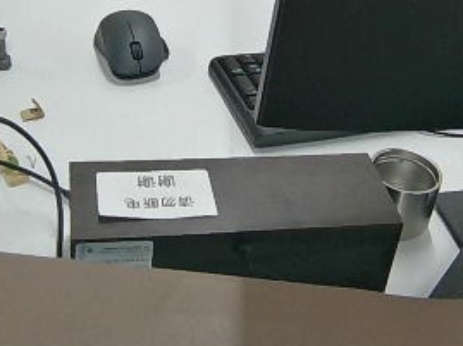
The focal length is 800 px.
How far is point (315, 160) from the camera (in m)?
0.60
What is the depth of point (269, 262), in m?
0.55
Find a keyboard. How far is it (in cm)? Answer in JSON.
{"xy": [236, 73], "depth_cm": 79.2}
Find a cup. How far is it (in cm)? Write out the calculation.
Location: (408, 176)
Endpoints: (399, 149), (428, 223)
Apparent span = √((428 - 399)² + (223 - 149)²) = 79 px
Actual span ≈ 6.3 cm
Depth = focal length × actual span / apparent span = 800 × 6.3 / 79 = 63.8 cm
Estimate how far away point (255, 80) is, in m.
0.78
